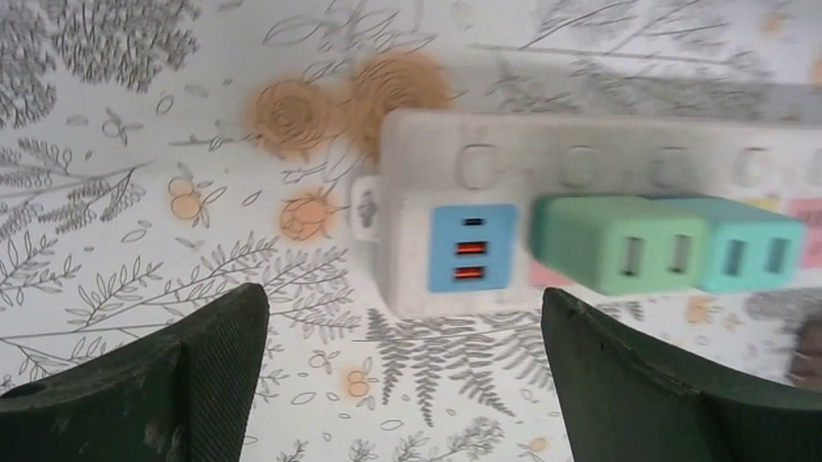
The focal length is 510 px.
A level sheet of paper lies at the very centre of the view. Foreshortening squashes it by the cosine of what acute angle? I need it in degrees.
22
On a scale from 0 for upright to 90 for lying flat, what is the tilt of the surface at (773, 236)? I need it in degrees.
87
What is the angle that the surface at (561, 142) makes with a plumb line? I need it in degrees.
89
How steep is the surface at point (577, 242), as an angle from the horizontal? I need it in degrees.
85
